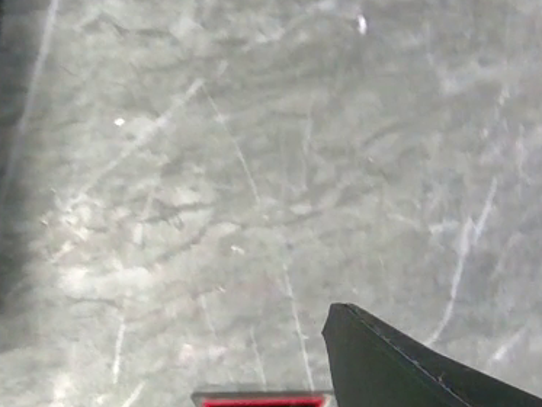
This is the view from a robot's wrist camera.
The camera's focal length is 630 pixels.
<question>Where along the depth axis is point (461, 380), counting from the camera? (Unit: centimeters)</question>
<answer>10.1 centimeters</answer>
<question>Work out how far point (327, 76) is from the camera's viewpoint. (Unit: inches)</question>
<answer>12.8 inches</answer>
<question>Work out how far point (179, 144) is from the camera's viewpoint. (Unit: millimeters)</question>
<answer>317 millimeters</answer>
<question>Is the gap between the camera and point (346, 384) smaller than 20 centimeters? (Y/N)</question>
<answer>Y</answer>
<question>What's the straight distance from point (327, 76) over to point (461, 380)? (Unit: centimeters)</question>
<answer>24.1 centimeters</answer>
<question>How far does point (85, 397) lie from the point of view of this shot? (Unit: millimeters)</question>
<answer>306 millimeters</answer>
